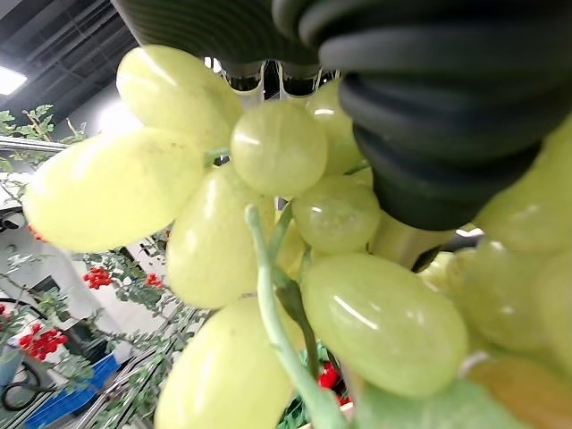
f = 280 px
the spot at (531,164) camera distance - 6 centimeters
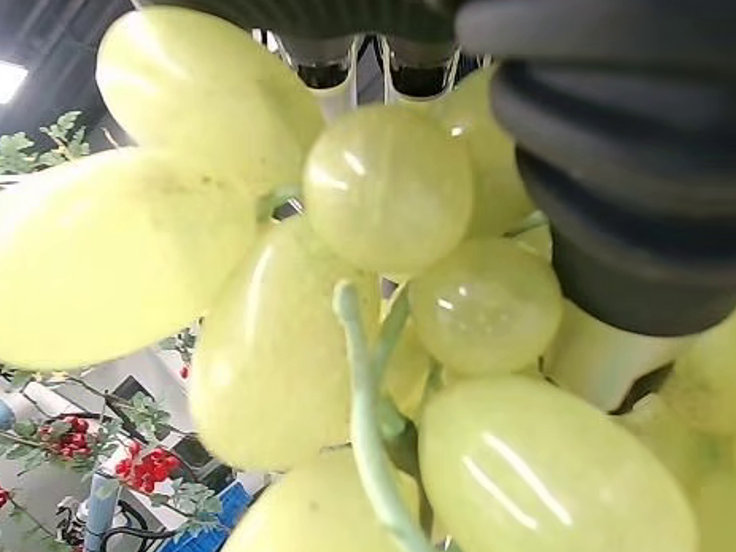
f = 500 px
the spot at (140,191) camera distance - 8 centimeters
